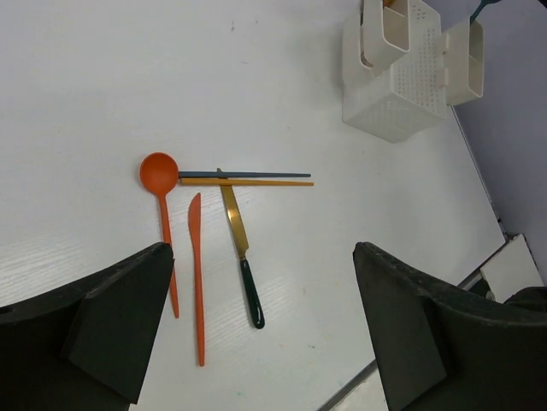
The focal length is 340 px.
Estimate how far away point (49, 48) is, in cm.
34.2
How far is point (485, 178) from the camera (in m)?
0.752
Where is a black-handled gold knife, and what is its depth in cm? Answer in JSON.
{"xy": [232, 210], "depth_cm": 40.5}
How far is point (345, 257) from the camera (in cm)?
48.1
